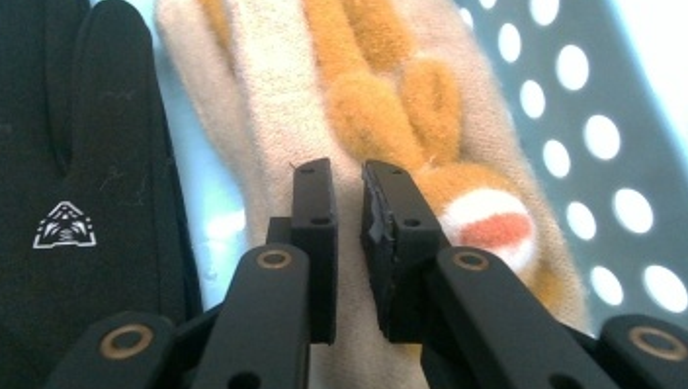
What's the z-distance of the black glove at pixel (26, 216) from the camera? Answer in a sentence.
The scene depth at the black glove at pixel (26, 216) is 10.9 cm.
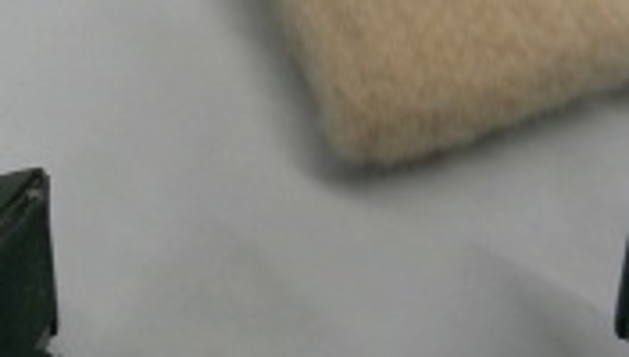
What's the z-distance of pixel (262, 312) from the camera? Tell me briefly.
The scene depth at pixel (262, 312) is 11.6 cm.
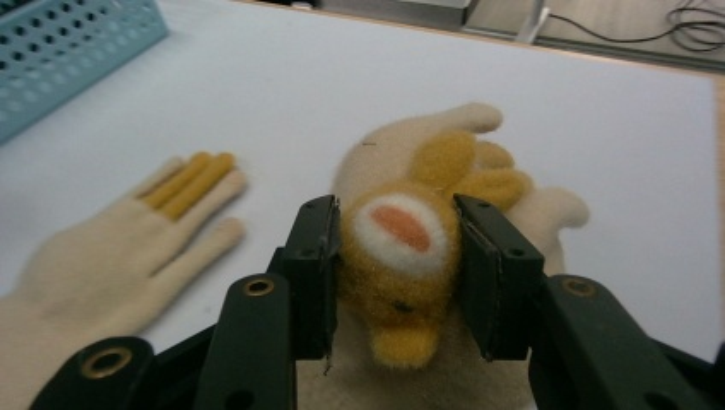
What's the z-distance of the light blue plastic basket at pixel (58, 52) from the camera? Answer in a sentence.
The scene depth at the light blue plastic basket at pixel (58, 52) is 35.1 cm.
